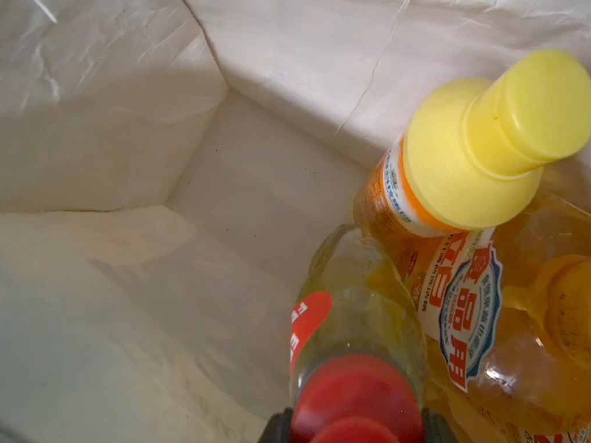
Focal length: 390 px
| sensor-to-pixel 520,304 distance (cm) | 13.1 |
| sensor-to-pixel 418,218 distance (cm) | 15.4 |
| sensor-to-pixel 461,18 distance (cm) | 13.5 |
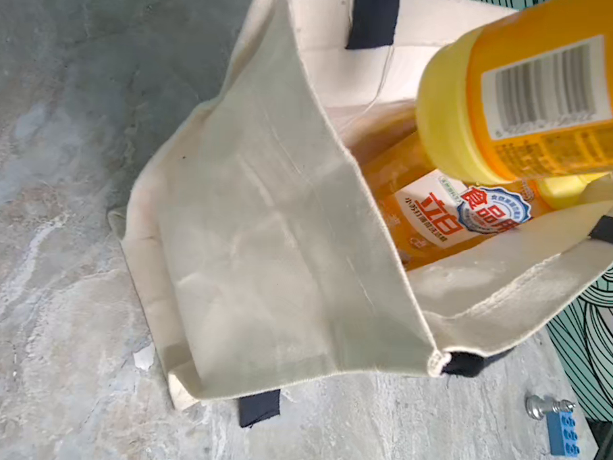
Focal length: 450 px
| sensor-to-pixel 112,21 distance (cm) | 40.4 |
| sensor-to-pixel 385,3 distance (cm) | 22.6 |
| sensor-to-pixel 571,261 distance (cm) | 29.1 |
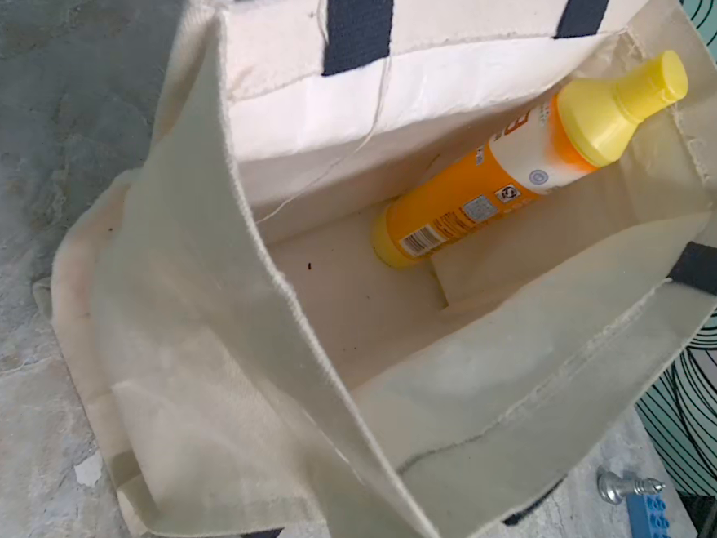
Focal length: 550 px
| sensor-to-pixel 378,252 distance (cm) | 49.0 |
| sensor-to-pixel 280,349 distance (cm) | 13.7 |
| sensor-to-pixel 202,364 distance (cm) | 18.5 |
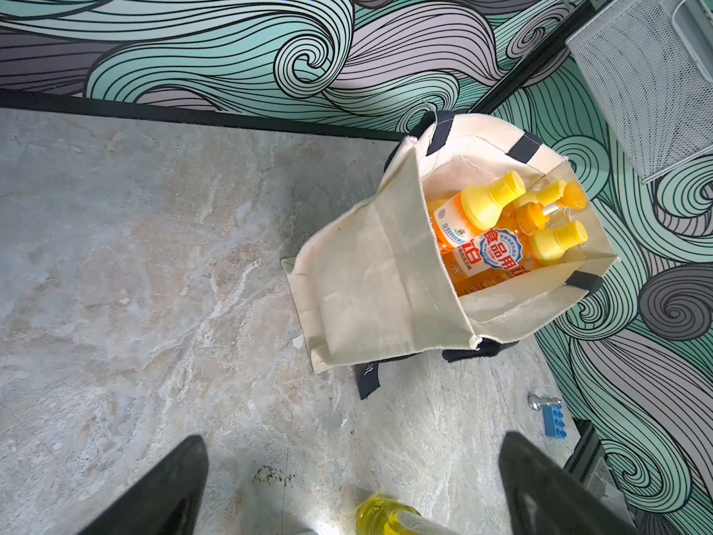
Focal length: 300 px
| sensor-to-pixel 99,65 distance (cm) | 34.5 |
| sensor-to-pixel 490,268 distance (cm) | 39.9 |
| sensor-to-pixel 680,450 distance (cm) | 59.3 |
